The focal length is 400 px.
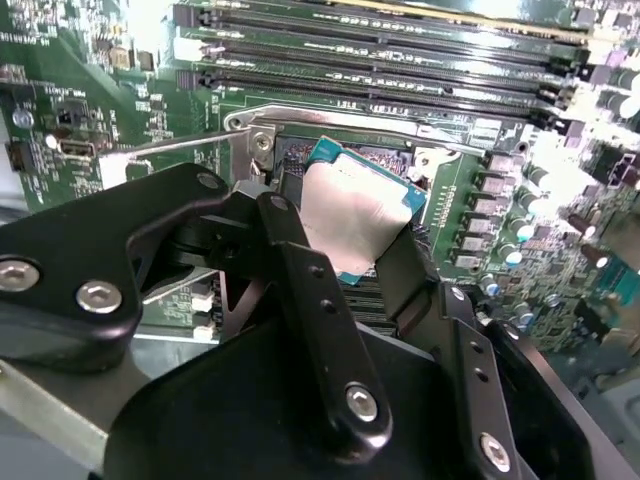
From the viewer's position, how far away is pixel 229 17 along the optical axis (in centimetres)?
14.2

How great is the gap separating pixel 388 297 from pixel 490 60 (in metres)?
0.10

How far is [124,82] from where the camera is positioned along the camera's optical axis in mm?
157

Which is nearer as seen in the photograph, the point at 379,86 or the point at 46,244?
the point at 46,244

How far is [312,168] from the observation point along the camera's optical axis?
0.14m

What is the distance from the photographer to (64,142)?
0.16 meters

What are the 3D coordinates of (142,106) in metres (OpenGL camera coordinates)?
(-0.072, 0.054, -0.163)

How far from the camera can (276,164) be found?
172 mm

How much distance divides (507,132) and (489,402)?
0.13 metres

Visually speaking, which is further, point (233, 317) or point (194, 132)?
point (194, 132)

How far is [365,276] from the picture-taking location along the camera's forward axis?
0.678 feet

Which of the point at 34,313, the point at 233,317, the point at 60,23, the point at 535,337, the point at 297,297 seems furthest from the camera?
the point at 535,337

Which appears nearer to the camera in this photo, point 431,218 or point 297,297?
point 297,297

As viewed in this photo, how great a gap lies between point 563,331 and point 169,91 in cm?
24.7

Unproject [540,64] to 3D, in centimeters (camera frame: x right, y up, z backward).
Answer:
(8.7, 6.8, -15.4)

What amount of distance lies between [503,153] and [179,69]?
0.462ft

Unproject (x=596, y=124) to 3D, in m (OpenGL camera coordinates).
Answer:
(0.121, 0.049, -0.170)

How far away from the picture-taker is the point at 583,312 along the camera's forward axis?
8.59 inches

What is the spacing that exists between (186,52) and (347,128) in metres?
0.07

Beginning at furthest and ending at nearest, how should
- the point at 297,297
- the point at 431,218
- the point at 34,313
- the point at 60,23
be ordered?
the point at 431,218 > the point at 60,23 > the point at 297,297 > the point at 34,313

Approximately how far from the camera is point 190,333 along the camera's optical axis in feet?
0.73

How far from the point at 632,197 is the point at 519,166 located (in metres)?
0.06

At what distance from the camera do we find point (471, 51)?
152 millimetres
